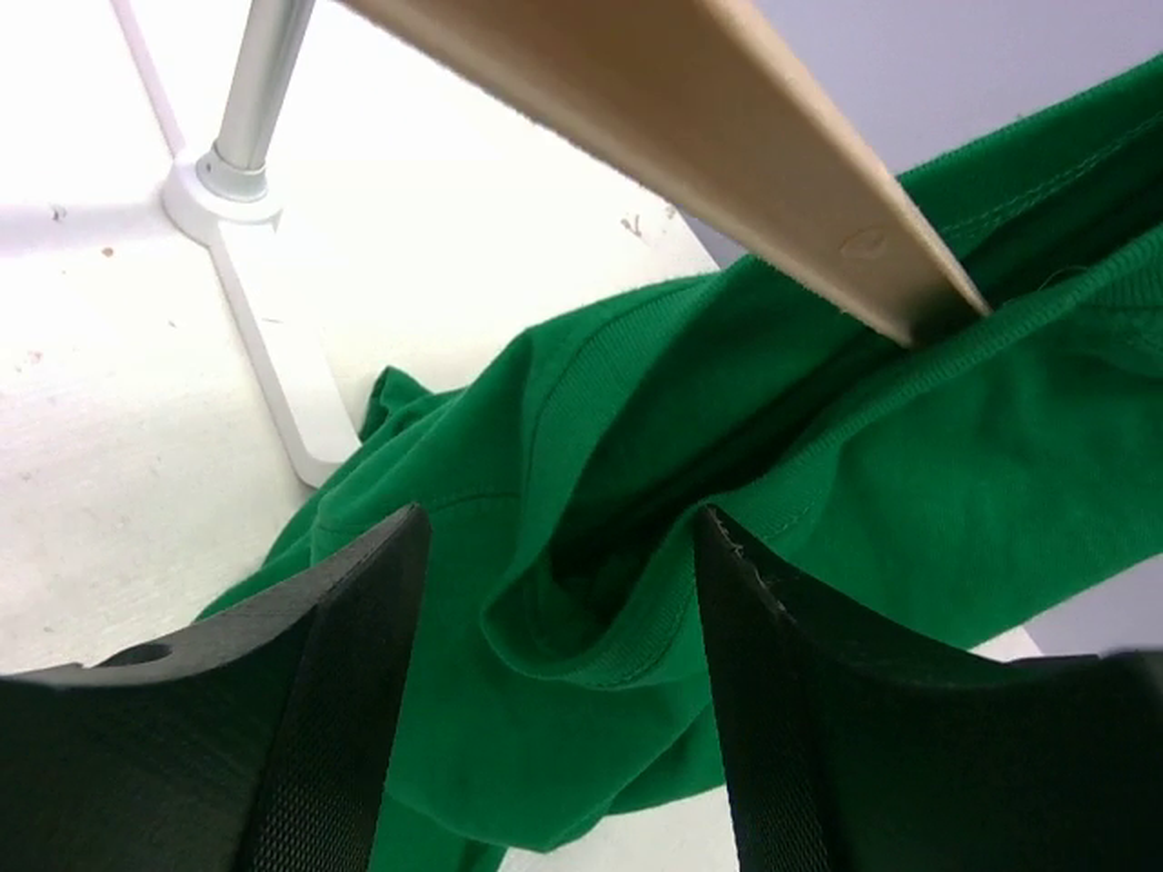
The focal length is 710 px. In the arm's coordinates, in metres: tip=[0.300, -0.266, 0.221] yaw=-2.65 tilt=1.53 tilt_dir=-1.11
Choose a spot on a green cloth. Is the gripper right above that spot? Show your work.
Green cloth: pixel (967, 480)
Where the gripper would land: (493, 604)
Offset right in the picture ≈ 0.077 m
Offset up in the picture ≈ 0.018 m
Picture right, in the arm's axes = (cos(yaw), sin(yaw)) = (cos(-2.65), sin(-2.65)) = (-0.882, -0.472)
Picture up, in the arm's axes = (-sin(yaw), cos(yaw)) = (0.472, -0.882)
Move = offset right × picture right + offset up × picture up = 0.077 × (-0.882, -0.472) + 0.018 × (0.472, -0.882) = (-0.059, -0.052) m
Goal = tip + move = (0.300, -0.266) + (-0.059, -0.052) = (0.241, -0.318) m
Distance to move = √((-0.059)² + (-0.052)²) = 0.079 m
Lined up (within 0.02 m)? 0.079 ≥ 0.02, so no
